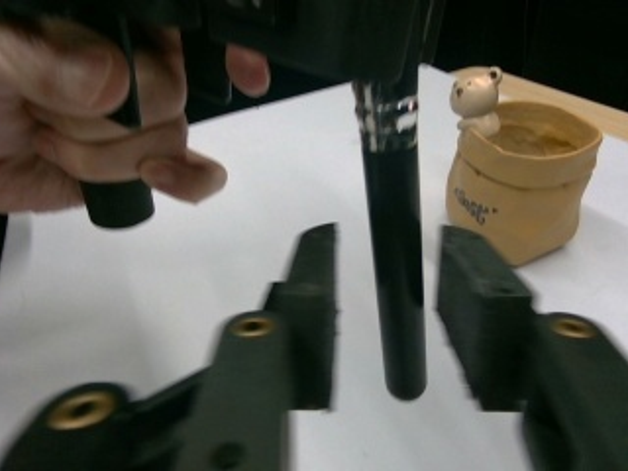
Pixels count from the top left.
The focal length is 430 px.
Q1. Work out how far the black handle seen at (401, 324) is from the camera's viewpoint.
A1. Approx. 9.9 centimetres.

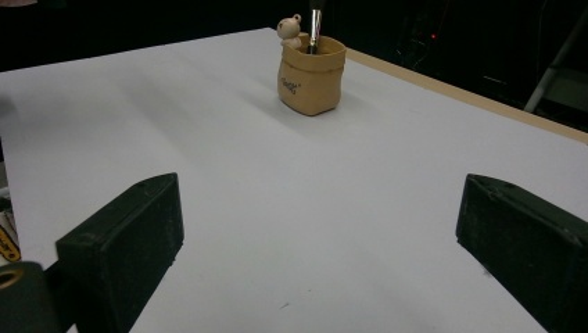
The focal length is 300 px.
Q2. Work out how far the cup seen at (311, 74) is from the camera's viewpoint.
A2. Approx. 34.1 centimetres.

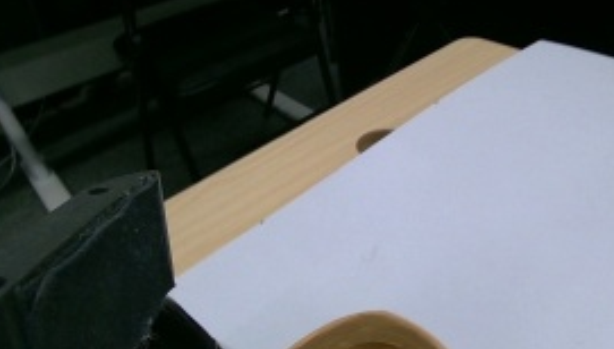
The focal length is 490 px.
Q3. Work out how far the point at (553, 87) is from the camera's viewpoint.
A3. Approx. 45.3 centimetres.

